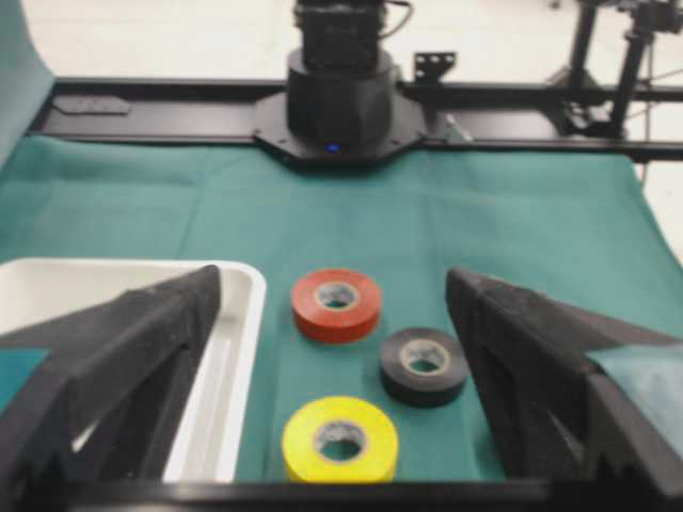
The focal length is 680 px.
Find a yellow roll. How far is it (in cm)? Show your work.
Location: (310, 427)
Opposite edges: (282, 439), (398, 439)
Apparent size = 398 − 282 = 116 px
Real size ≈ 7.7 cm
Depth = focal length × real size ÷ apparent size = 680 × 7.7 ÷ 116 = 45.1 cm
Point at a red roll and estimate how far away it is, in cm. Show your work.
Location: (336, 325)
Opposite edges: (291, 306), (380, 306)
Apparent size = 380 − 291 = 89 px
Real size ≈ 7.3 cm
Depth = focal length × real size ÷ apparent size = 680 × 7.3 ÷ 89 = 55.8 cm
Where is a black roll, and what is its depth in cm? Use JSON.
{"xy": [424, 388], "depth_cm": 48.3}
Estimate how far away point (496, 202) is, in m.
0.725
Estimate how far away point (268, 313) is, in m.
0.578
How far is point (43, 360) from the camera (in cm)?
9.7
